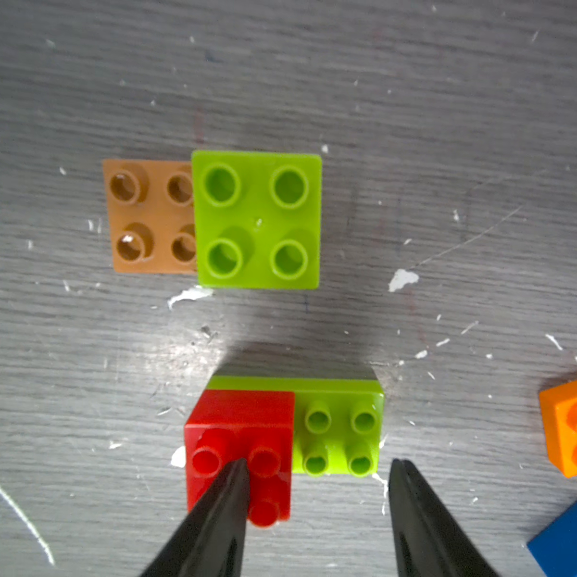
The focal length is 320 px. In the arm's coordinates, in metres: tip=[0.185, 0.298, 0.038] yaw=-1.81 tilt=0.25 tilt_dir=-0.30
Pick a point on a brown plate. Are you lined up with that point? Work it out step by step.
Brown plate: pixel (147, 217)
Going straight down, the gripper lands at: (331, 439)
Gap right in the picture ≈ -0.055 m
Gap up in the picture ≈ 0.068 m
Picture right, in the arm's axes = (cos(yaw), sin(yaw)) = (cos(-1.81), sin(-1.81)) = (-0.237, -0.972)
Picture up, in the arm's axes = (-sin(yaw), cos(yaw)) = (0.972, -0.237)
Move = gap right · picture right + gap up · picture up = -0.055 · (-0.237, -0.972) + 0.068 · (0.972, -0.237) = (0.079, 0.037) m
Target = tip + move = (0.185, 0.298) + (0.079, 0.037) = (0.264, 0.335) m
Distance to move = √(0.079² + 0.037²) = 0.087 m
Lined up (within 0.02 m)? 0.087 ≥ 0.02, so no
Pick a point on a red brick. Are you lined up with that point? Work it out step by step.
Red brick: pixel (239, 439)
Going straight down, the gripper lands at: (331, 439)
Gap right in the picture ≈ -0.026 m
Gap up in the picture ≈ 0.010 m
Picture right, in the arm's axes = (cos(yaw), sin(yaw)) = (cos(-1.81), sin(-1.81)) = (-0.237, -0.972)
Picture up, in the arm's axes = (-sin(yaw), cos(yaw)) = (0.972, -0.237)
Move = gap right · picture right + gap up · picture up = -0.026 · (-0.237, -0.972) + 0.010 · (0.972, -0.237) = (0.016, 0.023) m
Target = tip + move = (0.185, 0.298) + (0.016, 0.023) = (0.201, 0.321) m
Distance to move = √(0.016² + 0.023²) = 0.028 m
Lined up (within 0.02 m)? 0.028 ≥ 0.02, so no
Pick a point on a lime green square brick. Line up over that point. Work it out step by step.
Lime green square brick: pixel (256, 220)
Going straight down, the gripper lands at: (331, 439)
Gap right in the picture ≈ -0.019 m
Gap up in the picture ≈ 0.068 m
Picture right, in the arm's axes = (cos(yaw), sin(yaw)) = (cos(-1.81), sin(-1.81)) = (-0.237, -0.972)
Picture up, in the arm's axes = (-sin(yaw), cos(yaw)) = (0.972, -0.237)
Move = gap right · picture right + gap up · picture up = -0.019 · (-0.237, -0.972) + 0.068 · (0.972, -0.237) = (0.071, 0.002) m
Target = tip + move = (0.185, 0.298) + (0.071, 0.002) = (0.256, 0.300) m
Distance to move = √(0.071² + 0.002²) = 0.071 m
Lined up to begin with (within 0.02 m)? 0.071 ≥ 0.02, so no
